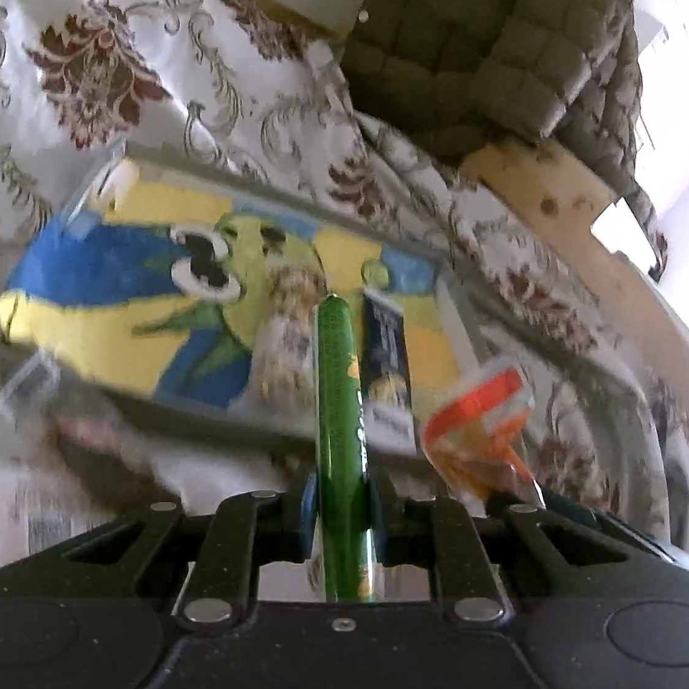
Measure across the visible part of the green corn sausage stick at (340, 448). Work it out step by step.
True span ~ 1.5 cm
Edges: (317, 450), (365, 446)
Span in pixels = sqrt((365 - 317)**2 + (450 - 446)**2) = 48 px
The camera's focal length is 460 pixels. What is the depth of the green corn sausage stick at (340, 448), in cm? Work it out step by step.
Depth = focal length * true span / span in pixels = 460 * 1.5 / 48 = 14.4 cm
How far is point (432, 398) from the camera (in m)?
0.366
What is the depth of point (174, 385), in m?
0.255
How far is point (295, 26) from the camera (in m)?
0.722
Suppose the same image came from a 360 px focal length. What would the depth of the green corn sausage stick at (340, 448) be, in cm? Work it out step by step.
Depth = focal length * true span / span in pixels = 360 * 1.5 / 48 = 11.2 cm
